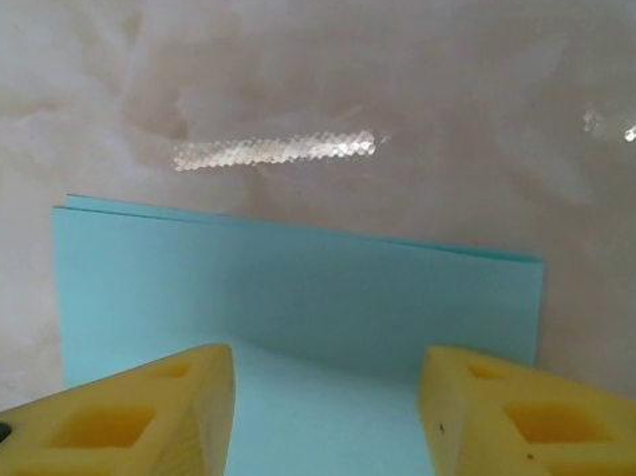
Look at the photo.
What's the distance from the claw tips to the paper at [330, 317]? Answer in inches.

0.4in

